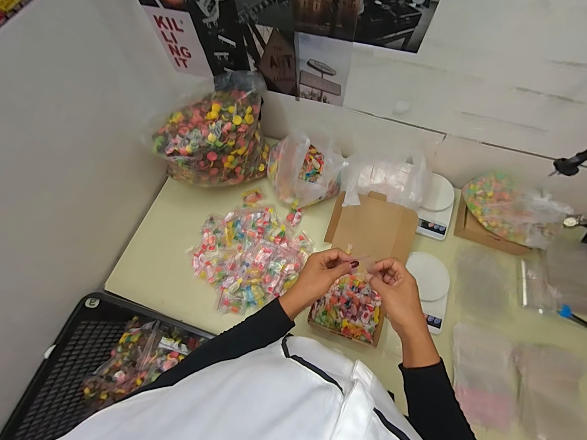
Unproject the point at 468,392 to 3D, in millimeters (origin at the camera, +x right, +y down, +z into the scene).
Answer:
(379, 373, 540)

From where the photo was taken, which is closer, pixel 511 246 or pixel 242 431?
pixel 242 431

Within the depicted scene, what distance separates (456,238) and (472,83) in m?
0.391

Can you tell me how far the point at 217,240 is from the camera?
703 mm

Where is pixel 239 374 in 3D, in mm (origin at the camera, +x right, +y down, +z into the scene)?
(-62, 177, 288)

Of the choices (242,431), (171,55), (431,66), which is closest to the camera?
(242,431)

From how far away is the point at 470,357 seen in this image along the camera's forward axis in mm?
567

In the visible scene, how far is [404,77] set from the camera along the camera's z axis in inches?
19.89

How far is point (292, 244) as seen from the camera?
69.6cm

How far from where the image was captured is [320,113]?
63.8cm

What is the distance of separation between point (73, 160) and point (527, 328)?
3.661 ft

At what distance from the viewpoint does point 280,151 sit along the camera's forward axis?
742 millimetres

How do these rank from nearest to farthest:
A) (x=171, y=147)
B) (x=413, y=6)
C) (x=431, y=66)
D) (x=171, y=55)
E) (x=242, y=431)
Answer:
(x=242, y=431), (x=413, y=6), (x=431, y=66), (x=171, y=147), (x=171, y=55)

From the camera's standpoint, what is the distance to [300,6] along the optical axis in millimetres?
447

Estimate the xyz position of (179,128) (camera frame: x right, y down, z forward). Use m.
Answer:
(-0.275, -0.220, 0.601)

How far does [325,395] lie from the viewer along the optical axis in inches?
10.35

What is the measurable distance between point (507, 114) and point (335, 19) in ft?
1.268

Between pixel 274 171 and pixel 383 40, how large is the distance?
395 millimetres

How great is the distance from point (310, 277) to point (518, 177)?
1.997ft

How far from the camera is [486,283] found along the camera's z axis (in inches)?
25.17

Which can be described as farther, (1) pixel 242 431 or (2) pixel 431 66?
(2) pixel 431 66

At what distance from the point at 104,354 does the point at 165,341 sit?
0.228 metres

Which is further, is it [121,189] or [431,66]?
[121,189]
